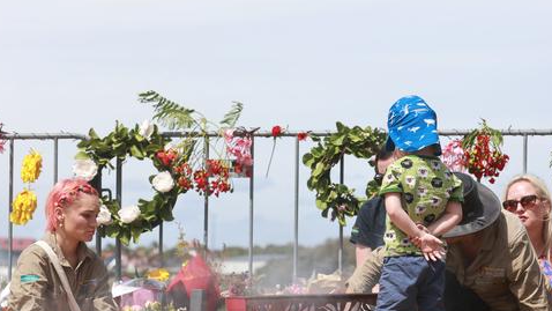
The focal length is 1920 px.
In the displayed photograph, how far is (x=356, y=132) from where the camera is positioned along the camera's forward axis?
10.4 metres

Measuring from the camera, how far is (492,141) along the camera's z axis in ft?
34.1

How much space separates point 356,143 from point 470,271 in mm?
3346

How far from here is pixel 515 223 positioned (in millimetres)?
7021

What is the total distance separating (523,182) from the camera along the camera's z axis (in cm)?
783

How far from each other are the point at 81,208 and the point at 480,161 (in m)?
3.39

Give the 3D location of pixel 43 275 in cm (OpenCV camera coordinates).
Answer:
(-90, 46, 741)

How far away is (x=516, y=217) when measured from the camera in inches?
279

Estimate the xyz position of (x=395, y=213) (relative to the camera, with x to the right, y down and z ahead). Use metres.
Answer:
(0.42, 0.20, 6.79)

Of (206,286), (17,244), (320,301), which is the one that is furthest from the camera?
(17,244)

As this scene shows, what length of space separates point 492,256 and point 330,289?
141 cm

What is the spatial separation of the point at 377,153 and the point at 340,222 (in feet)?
1.40

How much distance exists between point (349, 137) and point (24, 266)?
330 centimetres

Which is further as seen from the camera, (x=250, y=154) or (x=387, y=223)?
(x=250, y=154)

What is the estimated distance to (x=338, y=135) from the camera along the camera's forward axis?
34.1ft

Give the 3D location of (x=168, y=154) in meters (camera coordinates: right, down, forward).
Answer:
(-0.60, -0.01, 10.64)

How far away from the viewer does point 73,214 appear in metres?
7.58

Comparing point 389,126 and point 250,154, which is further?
point 250,154

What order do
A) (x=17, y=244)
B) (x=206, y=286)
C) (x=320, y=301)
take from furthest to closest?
(x=17, y=244) → (x=206, y=286) → (x=320, y=301)

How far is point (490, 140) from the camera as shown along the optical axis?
34.1 feet

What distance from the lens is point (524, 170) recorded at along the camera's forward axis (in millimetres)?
10396

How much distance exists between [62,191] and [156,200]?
305 centimetres
